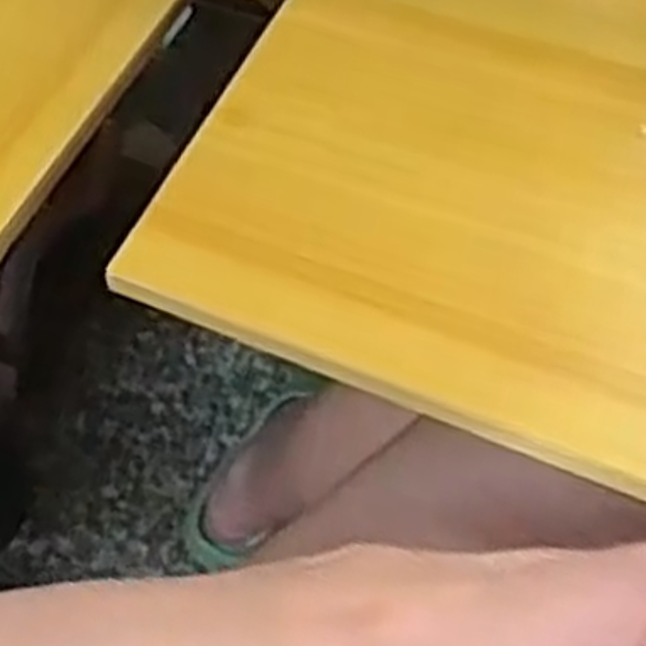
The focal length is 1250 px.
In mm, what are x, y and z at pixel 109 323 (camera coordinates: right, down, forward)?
(-183, 1, 1070)

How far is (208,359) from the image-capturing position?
3.586 feet

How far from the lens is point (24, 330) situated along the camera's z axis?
1.012 m

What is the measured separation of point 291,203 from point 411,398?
90mm

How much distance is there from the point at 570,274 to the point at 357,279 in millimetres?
79

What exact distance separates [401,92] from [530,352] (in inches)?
5.00

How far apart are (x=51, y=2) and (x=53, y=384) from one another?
19.41 inches

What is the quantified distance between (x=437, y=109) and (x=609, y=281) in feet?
0.340

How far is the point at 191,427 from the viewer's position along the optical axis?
1.064 metres

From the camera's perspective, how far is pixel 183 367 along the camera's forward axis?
1.089m

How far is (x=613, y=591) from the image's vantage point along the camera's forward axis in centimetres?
21.5

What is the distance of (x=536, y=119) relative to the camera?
1.704ft

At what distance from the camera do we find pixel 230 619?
0.218m

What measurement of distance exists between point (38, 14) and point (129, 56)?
2.43 inches

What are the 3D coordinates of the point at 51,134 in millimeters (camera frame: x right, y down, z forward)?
(-123, -85, 557)

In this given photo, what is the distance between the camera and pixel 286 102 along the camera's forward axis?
521 mm

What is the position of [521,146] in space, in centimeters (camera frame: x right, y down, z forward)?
(8.0, -7.2, 51.4)

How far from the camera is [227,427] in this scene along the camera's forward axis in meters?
1.066
